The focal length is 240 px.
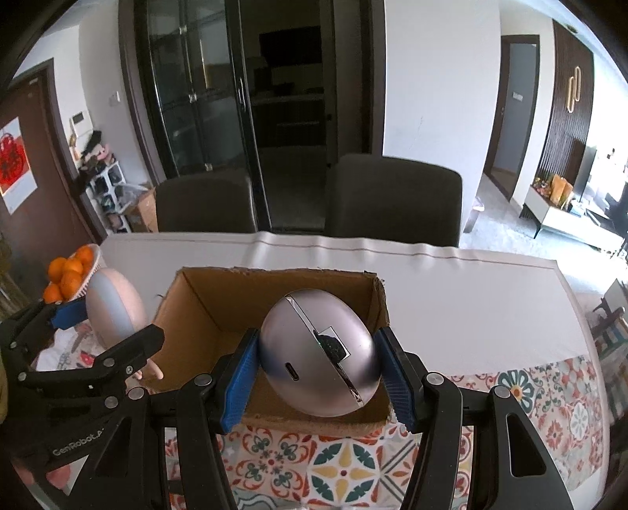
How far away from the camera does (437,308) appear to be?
37.9 cm

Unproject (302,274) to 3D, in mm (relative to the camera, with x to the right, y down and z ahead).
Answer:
(-15, 5, 244)

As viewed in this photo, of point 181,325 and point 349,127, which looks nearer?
point 181,325

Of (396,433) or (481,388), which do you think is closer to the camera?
(396,433)

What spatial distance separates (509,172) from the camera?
7.685 ft

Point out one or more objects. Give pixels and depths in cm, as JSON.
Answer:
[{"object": "white runner", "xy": [451, 282], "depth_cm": 41.7}, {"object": "silver egg-shaped gadget", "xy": [319, 353], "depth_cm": 9.1}, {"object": "pink gadget", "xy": [114, 306], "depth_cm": 10.5}]

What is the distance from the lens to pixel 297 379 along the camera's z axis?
0.092 meters

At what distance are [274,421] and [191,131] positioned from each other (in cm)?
167.4

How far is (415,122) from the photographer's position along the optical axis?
0.955 metres

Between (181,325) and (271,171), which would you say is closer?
(181,325)

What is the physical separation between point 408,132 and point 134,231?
1992mm

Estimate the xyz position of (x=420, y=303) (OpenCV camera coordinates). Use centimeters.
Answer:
(17.7, 5.8, 38.9)

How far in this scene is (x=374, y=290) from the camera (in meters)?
0.235

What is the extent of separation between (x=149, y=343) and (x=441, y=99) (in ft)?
4.323

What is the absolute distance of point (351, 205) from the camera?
2.088 feet

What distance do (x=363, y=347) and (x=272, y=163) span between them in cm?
296.1

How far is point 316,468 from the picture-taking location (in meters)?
0.223

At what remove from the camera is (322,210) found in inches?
73.83
